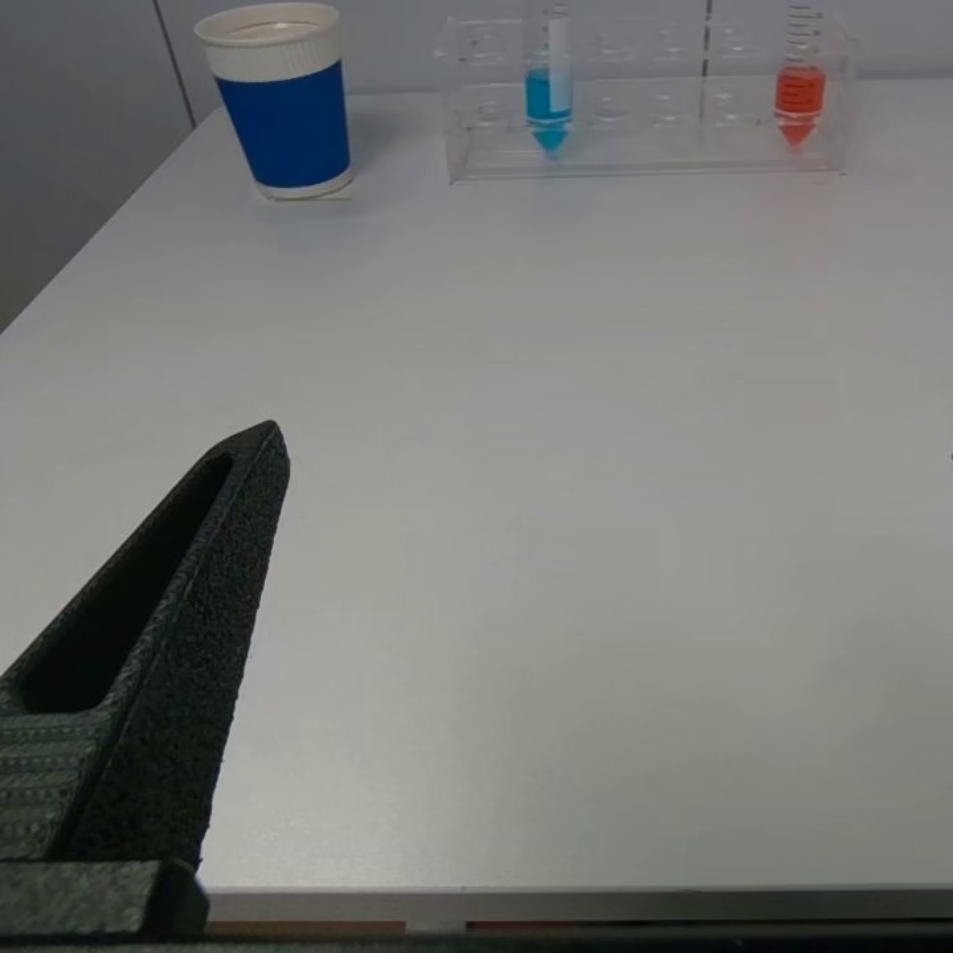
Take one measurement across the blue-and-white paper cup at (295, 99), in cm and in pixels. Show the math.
Actual size ≈ 6.3 cm
Endpoints: (227, 105), (343, 95)
Apparent size = √((343 − 227)² + (105 − 95)²) = 116 px
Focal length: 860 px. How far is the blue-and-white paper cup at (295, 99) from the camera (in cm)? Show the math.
Depth = focal length × actual size / apparent size = 860 × 6.3 / 116 = 46.7 cm
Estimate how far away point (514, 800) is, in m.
0.224
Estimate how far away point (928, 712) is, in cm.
23.8
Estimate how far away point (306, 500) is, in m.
0.313
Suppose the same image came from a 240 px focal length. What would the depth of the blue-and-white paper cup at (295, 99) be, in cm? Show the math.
Depth = focal length × actual size / apparent size = 240 × 6.3 / 116 = 13.0 cm
